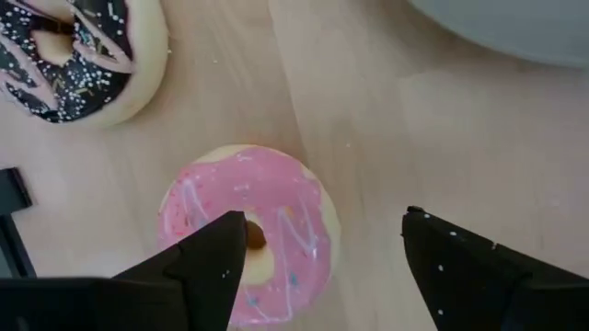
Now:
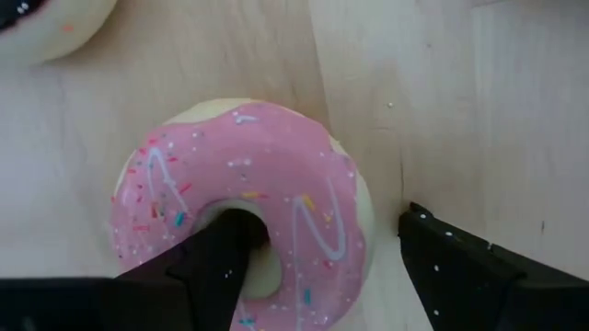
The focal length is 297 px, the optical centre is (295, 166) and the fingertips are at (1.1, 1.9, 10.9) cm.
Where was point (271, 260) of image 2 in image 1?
[267, 253]
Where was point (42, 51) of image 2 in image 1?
[113, 120]
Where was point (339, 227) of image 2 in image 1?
[310, 228]
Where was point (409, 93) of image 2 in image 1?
[360, 134]
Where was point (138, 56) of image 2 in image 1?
[176, 117]
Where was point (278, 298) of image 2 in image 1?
[273, 281]
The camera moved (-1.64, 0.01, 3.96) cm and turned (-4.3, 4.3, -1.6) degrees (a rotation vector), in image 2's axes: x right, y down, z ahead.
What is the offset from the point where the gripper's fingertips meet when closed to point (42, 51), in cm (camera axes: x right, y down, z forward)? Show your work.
Same point in image 1: (113, 120)
Lens distortion: small
Corrected for the turn = (113, 120) rotated by (4.3, -4.3, 1.6) degrees = (79, 88)
Parallax in x = 79 - 42 = 37 px
Pixels from centre = 79 - 295 = -216 px
Depth = (focal length * move right - pixels from centre * move ahead) / parallax = (297 * (-1.64) - (-216) * 3.96) / 37 = (-487.08 - (-855.36)) / 37 = 368.28 / 37 = 10.0 cm
Right of the camera = (x - centre x) * depth / focal length = (42 - 295) * 10.0 / 297 = -8.5 cm
Down from the camera = (y - centre y) * depth / focal length = (51 - 166) * 10.0 / 297 = -3.9 cm
From the fingertips = (right, down, depth) - fingertips = (-8.5, -3.9, 10.0) - (1.1, 1.9, 10.9) = (-9.6, -5.8, -0.9) cm
Between the fingers? no
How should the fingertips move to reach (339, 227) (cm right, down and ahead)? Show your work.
Same point in image 1: (310, 228)
Lens distortion: small
Corrected for the turn = (310, 228) rotated by (4.3, -4.3, 1.6) degrees = (286, 205)
Parallax in x = 286 - 339 = -53 px
Pixels from centre = 286 - 295 = -9 px
Depth = (focal length * move right - pixels from centre * move ahead) / parallax = (297 * (-1.64) - (-9) * 3.96) / (-53) = (-487.08 - (-35.64)) / (-53) = -451.44 / (-53) = 8.5 cm
Right of the camera = (x - centre x) * depth / focal length = (339 - 295) * 8.5 / 297 = 1.3 cm
Down from the camera = (y - centre y) * depth / focal length = (227 - 166) * 8.5 / 297 = 1.7 cm
From the fingertips = (right, down, depth) - fingertips = (1.3, 1.7, 8.5) - (1.1, 1.9, 10.9) = (0.2, -0.2, -2.4) cm
Between the fingers? yes
